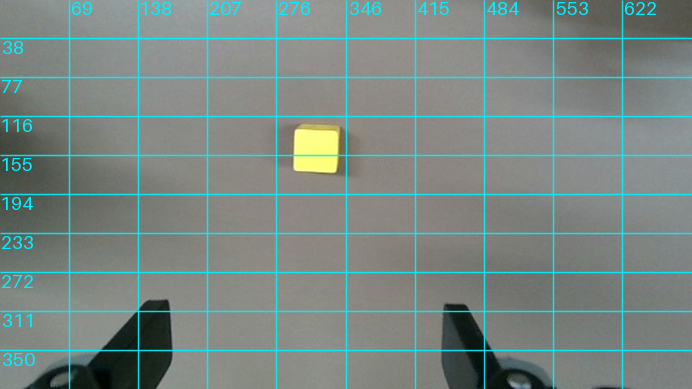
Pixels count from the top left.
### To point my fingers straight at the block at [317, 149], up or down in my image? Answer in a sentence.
Go up.

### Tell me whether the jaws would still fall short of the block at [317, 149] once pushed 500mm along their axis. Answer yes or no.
No.

